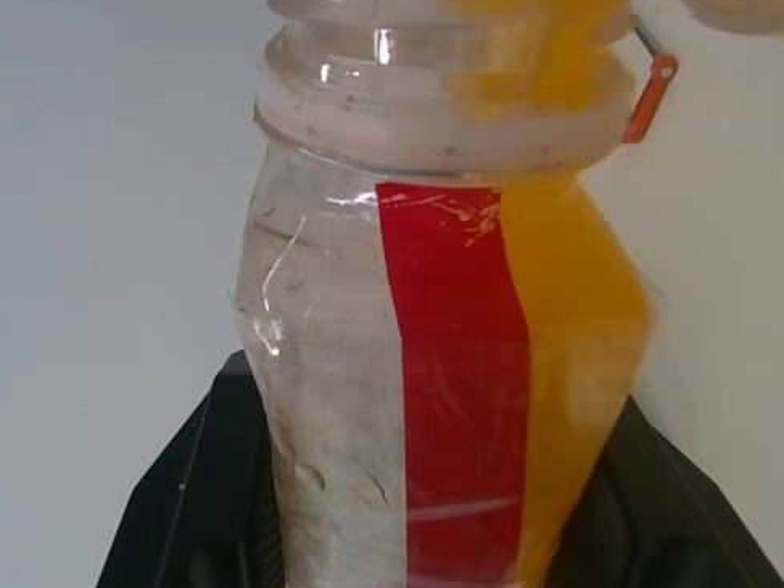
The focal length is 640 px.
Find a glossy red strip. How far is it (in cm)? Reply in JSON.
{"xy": [454, 298], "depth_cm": 6.1}
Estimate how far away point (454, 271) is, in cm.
6.2
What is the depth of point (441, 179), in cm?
6.3
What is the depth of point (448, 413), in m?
0.061
